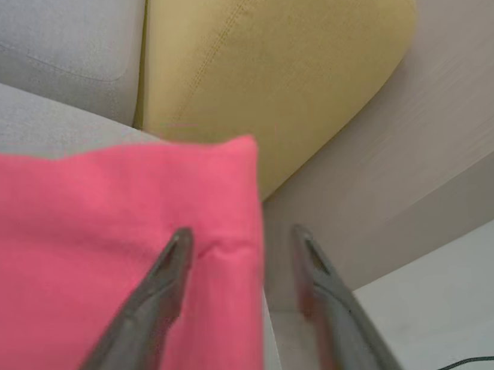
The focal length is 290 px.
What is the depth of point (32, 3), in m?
0.414
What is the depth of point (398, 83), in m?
0.485
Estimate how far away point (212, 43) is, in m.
0.382
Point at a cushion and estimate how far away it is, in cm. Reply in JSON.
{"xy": [277, 46], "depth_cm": 38.3}
